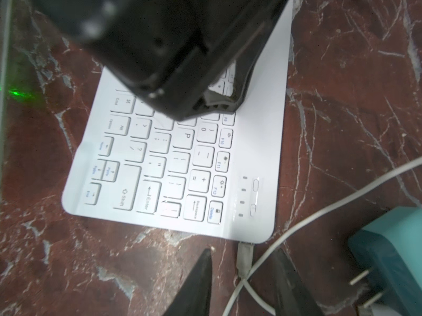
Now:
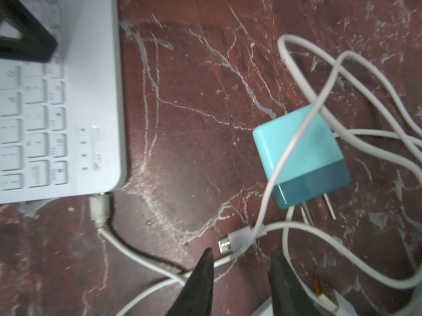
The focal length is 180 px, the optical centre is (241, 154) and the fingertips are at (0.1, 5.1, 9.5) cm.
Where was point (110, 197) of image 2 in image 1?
[253, 247]
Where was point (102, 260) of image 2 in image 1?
[234, 310]
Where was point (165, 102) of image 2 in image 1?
[317, 168]
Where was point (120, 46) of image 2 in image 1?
[284, 110]
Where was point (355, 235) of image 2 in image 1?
out of view
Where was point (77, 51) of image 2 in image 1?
[250, 106]
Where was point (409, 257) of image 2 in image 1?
out of view
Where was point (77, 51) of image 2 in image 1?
[250, 107]
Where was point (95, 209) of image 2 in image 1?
[244, 258]
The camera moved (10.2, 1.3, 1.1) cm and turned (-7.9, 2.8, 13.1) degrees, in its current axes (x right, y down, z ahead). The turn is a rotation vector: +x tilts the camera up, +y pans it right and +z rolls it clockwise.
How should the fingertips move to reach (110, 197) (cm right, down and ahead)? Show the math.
Same point in image 1: (253, 247)
Lens distortion: small
Corrected for the turn = (253, 247) rotated by (7.9, -2.8, -13.1) degrees = (261, 214)
Disparity in x = 261 - 110 = 151 px
Pixels from centre = 261 - 241 = 20 px
Depth = (focal length * move right - pixels from centre * move ahead) / disparity = (180 * 10.2 - 20 * 1.1) / 151 = (1836 - 22) / 151 = 1814 / 151 = 12.0 cm
Right of the camera ≈ -8.7 cm
Down from the camera ≈ 2.7 cm
Offset = (right, down, depth) - fingertips = (-8.7, 2.7, 12.0) - (0.1, 5.1, 9.5) = (-8.8, -2.4, 2.5) cm
Would closing now pinch that exact spot? no
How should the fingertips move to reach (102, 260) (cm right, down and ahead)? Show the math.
Same point in image 1: (234, 310)
Lens distortion: small
Corrected for the turn = (234, 310) rotated by (7.9, -2.8, -13.1) degrees = (256, 270)
Disparity in x = 256 - 102 = 154 px
Pixels from centre = 256 - 241 = 15 px
Depth = (focal length * move right - pixels from centre * move ahead) / disparity = (180 * 10.2 - 15 * 1.1) / 154 = (1836 - 16.5) / 154 = 1819.5 / 154 = 11.8 cm
Right of the camera ≈ -9.1 cm
Down from the camera ≈ 6.5 cm
Offset = (right, down, depth) - fingertips = (-9.1, 6.5, 11.8) - (0.1, 5.1, 9.5) = (-9.2, 1.4, 2.3) cm
Would closing now pinch that exact spot? no
